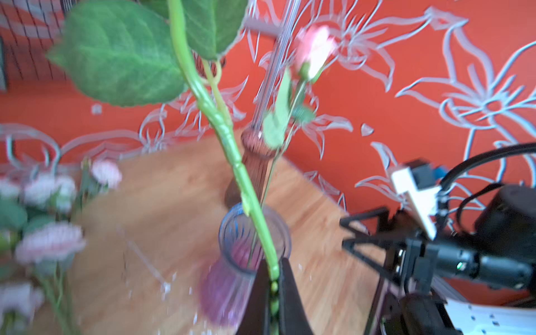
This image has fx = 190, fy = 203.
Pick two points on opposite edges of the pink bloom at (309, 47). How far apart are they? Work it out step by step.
Real span ≈ 4.7 cm
Opposite edges: (296, 38), (326, 60)
Apparent span = √((326 - 296)² + (60 - 38)²) = 37 px
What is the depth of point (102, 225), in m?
0.398
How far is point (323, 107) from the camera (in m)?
0.721
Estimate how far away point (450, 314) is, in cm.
35.7
